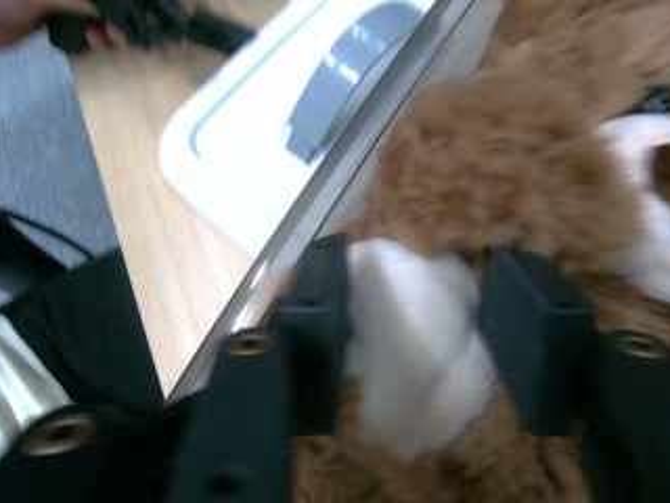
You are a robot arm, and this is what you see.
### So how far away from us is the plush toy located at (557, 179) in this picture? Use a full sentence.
From where the picture was taken, the plush toy located at (557, 179) is about 10.6 cm away.

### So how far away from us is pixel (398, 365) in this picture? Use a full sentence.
From where the picture was taken, pixel (398, 365) is about 9.4 cm away.

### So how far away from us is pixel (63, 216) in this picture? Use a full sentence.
From where the picture was taken, pixel (63, 216) is about 110.6 cm away.

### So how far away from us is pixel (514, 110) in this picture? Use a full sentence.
From where the picture was taken, pixel (514, 110) is about 10.8 cm away.

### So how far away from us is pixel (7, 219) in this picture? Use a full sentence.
From where the picture was taken, pixel (7, 219) is about 46.6 cm away.

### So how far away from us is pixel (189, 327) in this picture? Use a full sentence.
From where the picture was taken, pixel (189, 327) is about 25.2 cm away.

